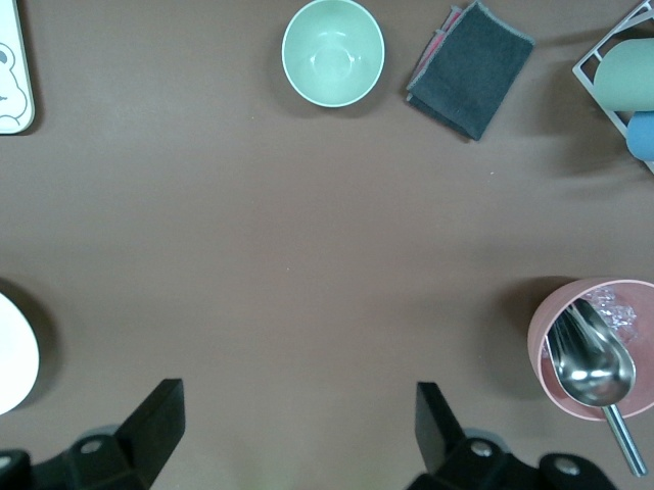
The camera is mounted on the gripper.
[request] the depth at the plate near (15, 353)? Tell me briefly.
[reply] About 57.5 cm from the camera.
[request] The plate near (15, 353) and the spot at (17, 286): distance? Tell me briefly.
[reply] About 10.0 cm, straight-line.
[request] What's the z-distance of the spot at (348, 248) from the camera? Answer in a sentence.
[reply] The camera is 56.4 cm from the spot at (348, 248).
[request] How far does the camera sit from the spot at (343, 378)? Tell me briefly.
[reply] About 60.7 cm.
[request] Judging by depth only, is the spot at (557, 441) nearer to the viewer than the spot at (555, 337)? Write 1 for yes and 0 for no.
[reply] 0
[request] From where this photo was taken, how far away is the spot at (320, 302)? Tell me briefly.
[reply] Looks like 58.1 cm.
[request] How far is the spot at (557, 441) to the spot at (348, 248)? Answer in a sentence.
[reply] The distance is about 46.7 cm.
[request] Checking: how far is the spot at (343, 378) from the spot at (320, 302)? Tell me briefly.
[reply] About 12.8 cm, straight-line.
